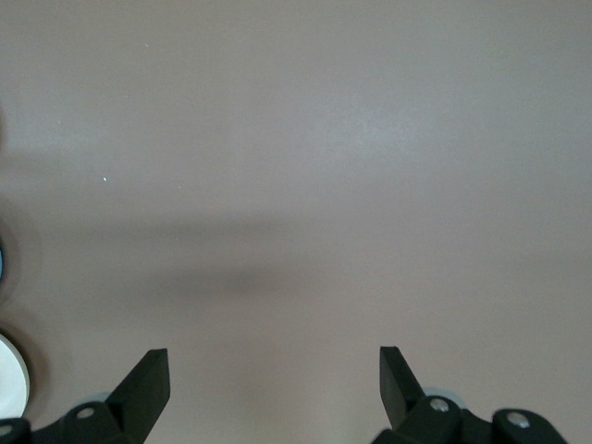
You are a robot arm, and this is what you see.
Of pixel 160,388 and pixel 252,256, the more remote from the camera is pixel 252,256.
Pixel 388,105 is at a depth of 52.7 cm.
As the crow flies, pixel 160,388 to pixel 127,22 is 55.9 cm.
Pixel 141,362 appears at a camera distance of 13.6 cm.
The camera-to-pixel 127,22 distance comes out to 52.0 cm.
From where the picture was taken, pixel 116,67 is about 53.0 cm away.
